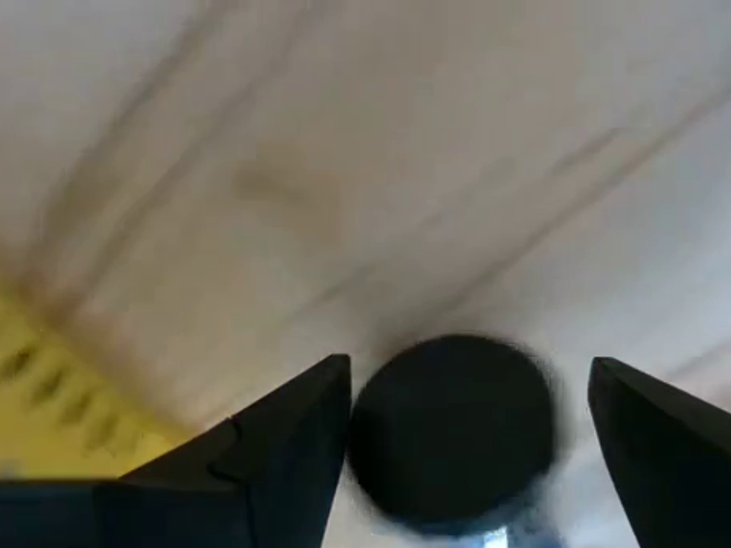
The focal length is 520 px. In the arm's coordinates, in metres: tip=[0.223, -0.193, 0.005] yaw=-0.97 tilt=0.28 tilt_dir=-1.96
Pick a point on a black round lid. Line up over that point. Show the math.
Black round lid: at (451, 440)
Where the gripper would land: (472, 378)
Error right in the image ≈ -0.007 m
Error up in the image ≈ -0.005 m
Image right, in the arm's axes = (cos(yaw), sin(yaw)) = (cos(-0.97), sin(-0.97)) = (0.565, -0.825)
Image up, in the arm's axes = (-sin(yaw), cos(yaw)) = (0.825, 0.565)
Move = error right · image right + error up · image up = -0.007 · (0.565, -0.825) + (-0.005) · (0.825, 0.565) = (-0.008, 0.003) m
New position = tip + move = (0.223, -0.193) + (-0.008, 0.003) = (0.215, -0.190) m
Distance to move = √((-0.008)² + 0.003²) = 0.009 m
Lined up before moving (within 0.02 m)? 0.009 < 0.02, so yes
